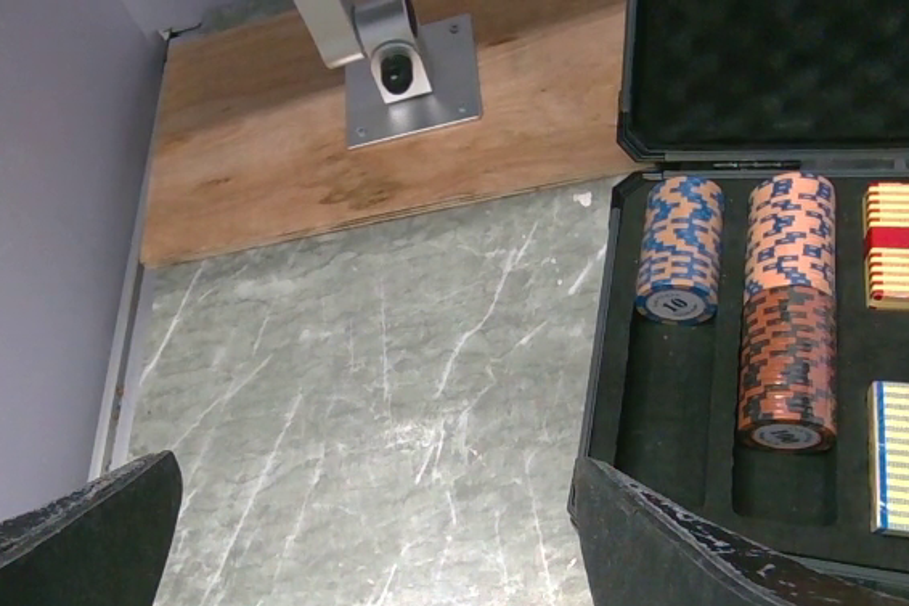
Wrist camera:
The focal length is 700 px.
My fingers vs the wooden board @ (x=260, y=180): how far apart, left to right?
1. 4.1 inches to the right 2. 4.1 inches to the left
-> 2
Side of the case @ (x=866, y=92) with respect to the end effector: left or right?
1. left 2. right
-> 2
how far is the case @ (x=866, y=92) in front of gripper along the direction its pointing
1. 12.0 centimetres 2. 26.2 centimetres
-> 2
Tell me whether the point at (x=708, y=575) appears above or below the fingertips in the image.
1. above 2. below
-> 2
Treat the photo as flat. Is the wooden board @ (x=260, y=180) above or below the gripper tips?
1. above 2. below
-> 1
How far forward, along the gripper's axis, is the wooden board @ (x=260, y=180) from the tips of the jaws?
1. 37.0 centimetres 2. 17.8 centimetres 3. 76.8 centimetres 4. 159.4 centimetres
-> 1
